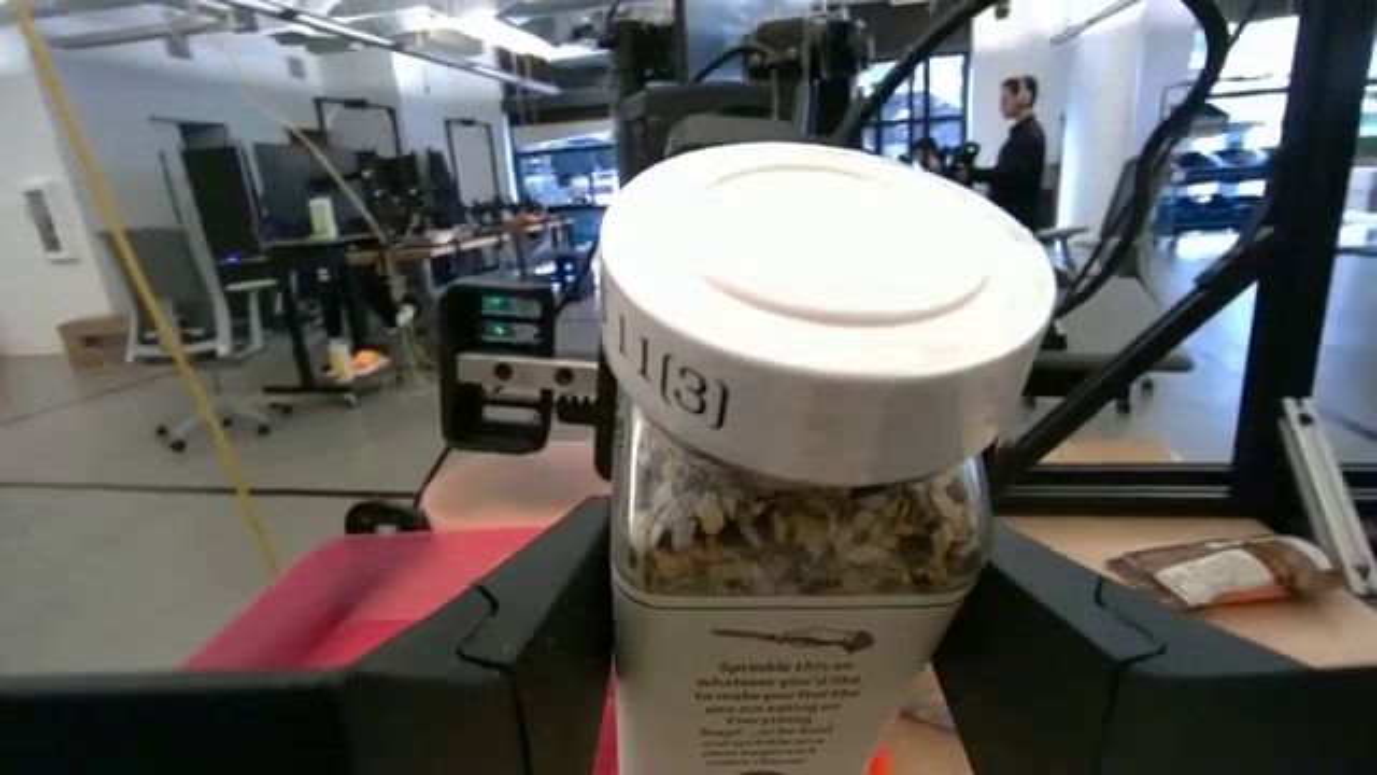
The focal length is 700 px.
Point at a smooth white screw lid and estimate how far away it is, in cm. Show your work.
Location: (829, 291)
Edges: (600, 259), (1030, 367)
Span in pixels = √((1030 - 600)² + (367 - 259)²) = 443 px
True span ≈ 4.3 cm
Depth = focal length × true span / span in pixels = 700 × 4.3 / 443 = 6.8 cm
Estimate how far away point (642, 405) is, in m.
0.072
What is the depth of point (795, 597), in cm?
7.8
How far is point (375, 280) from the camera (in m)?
4.268
